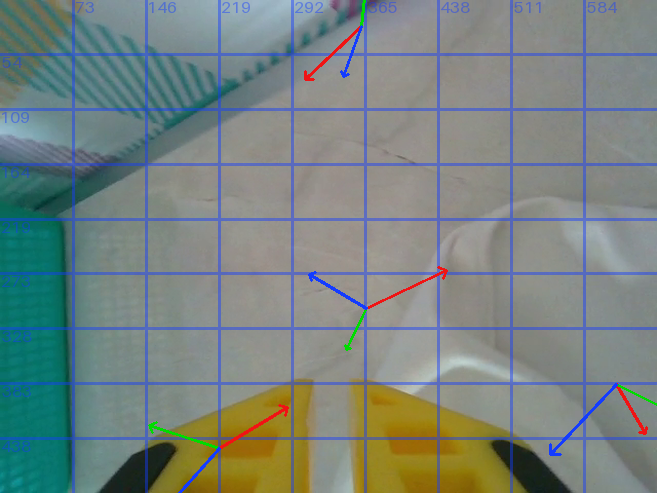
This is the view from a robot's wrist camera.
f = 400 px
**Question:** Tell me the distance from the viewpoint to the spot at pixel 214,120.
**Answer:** 271 mm from the camera.

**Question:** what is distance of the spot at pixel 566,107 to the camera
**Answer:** 128 mm.

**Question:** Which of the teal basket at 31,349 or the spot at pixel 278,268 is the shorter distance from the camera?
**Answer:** The spot at pixel 278,268.

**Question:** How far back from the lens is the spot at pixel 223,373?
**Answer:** The spot at pixel 223,373 sits about 241 mm away.

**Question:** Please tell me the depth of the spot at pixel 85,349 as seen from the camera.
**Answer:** 374 mm from the camera.

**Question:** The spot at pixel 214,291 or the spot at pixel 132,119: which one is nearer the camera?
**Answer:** The spot at pixel 214,291, it seems.

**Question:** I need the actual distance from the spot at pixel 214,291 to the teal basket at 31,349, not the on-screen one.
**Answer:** I get 241 mm.

